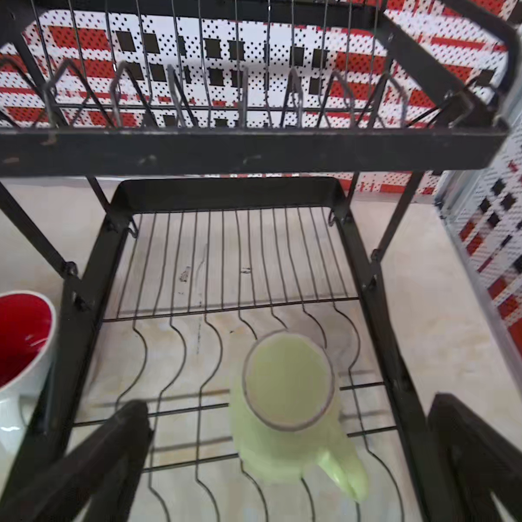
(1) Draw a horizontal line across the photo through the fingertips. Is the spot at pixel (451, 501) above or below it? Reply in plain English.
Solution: In the photo, the spot at pixel (451, 501) is below the fingertips.
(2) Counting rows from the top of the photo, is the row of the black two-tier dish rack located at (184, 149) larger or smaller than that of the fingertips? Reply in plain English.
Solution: The row number is smaller for the black two-tier dish rack located at (184, 149).
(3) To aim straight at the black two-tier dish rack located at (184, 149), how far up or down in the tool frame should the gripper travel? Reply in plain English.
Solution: That's 7.2 cm up, gripper frame.
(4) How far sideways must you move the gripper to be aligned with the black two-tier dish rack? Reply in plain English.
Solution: Maybe 4.2 cm left.
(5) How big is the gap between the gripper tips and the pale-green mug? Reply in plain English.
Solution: I estimate 8.1 cm.
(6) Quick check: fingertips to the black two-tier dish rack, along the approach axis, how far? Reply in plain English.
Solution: 5.8 cm more.
